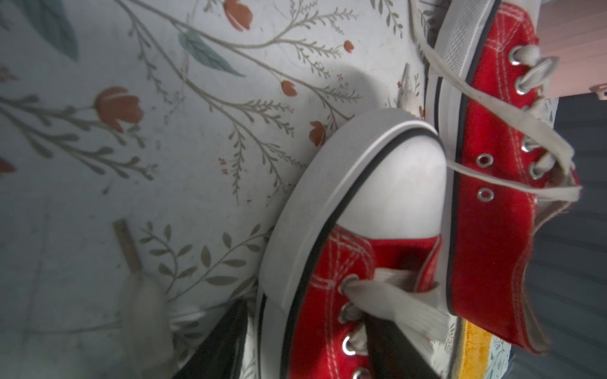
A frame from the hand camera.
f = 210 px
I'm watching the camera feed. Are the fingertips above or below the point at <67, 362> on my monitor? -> above
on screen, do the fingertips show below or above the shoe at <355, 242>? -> below
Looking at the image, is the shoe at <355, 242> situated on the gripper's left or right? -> right
